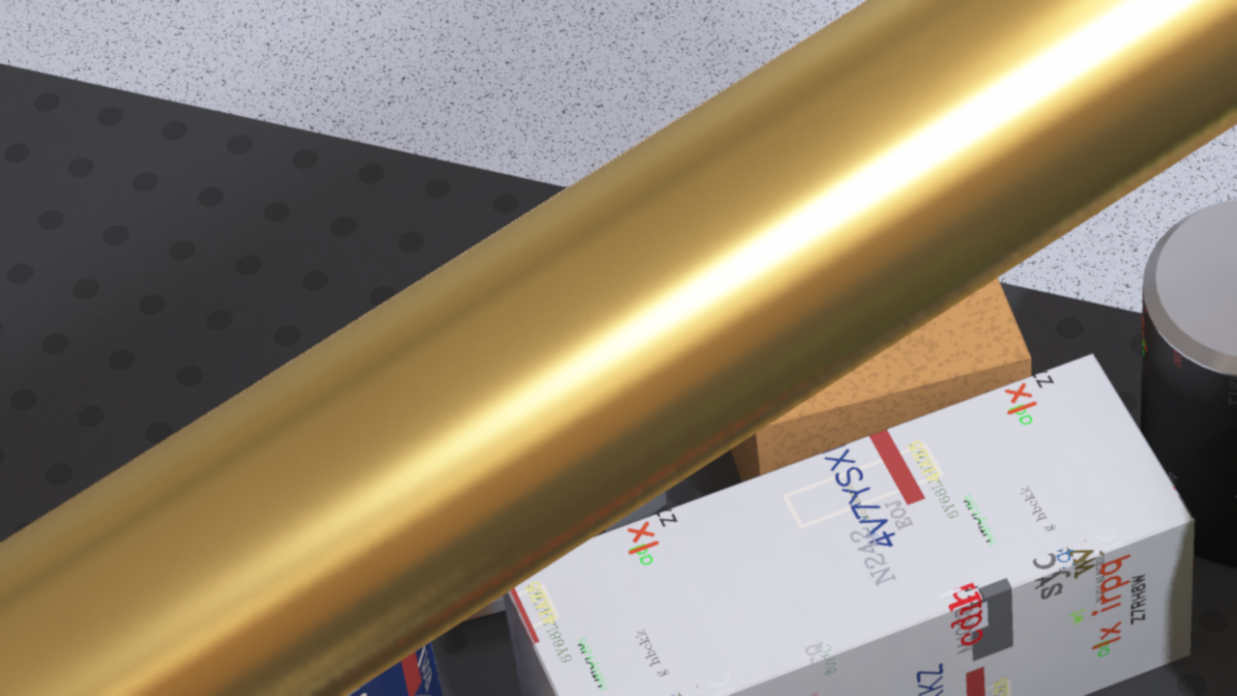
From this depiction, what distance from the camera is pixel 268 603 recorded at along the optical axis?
68.5cm

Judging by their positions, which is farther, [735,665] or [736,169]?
[735,665]

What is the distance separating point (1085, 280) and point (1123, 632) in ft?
3.42

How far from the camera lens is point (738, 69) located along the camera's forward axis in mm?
2479

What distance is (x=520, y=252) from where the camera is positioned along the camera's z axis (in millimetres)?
703

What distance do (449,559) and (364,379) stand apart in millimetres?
33

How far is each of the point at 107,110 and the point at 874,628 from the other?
16.52 inches

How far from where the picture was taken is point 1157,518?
1.29m

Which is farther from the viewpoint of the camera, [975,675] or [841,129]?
[975,675]

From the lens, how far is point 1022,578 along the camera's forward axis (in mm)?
1281

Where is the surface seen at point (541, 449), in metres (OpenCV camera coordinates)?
(-0.013, 0.017, 0.693)

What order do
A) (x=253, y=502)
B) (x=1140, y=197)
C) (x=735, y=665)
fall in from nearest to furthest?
1. (x=253, y=502)
2. (x=735, y=665)
3. (x=1140, y=197)

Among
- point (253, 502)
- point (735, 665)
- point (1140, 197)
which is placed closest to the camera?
point (253, 502)

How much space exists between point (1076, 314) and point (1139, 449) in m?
0.14

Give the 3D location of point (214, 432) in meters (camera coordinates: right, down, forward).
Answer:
(-0.068, 0.014, 0.698)

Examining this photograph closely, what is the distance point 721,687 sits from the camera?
4.151ft

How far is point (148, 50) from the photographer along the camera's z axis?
253.2 cm

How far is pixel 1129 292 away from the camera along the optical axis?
7.689 ft

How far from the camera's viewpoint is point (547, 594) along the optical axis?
1.29m

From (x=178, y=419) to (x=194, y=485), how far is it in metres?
0.76

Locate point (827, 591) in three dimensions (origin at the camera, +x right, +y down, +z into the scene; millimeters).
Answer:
(65, 75, 1285)

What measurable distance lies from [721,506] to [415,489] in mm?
625
